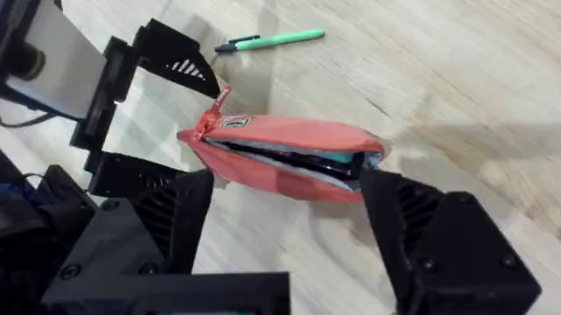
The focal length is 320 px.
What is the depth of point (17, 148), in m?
0.566
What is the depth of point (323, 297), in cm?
39.7
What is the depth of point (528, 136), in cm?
32.2
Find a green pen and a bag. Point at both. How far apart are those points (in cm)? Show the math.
Green pen: at (310, 34), depth ≈ 38.2 cm
Bag: at (299, 157), depth ≈ 32.9 cm
Difference across the image ≈ 14.7 cm
Depth difference = 38.2 - 32.9 = 5.3 cm
Straight-line distance = √(difference across the image² + depth difference²) = √(14.7² + 5.3²) = 15.6 cm
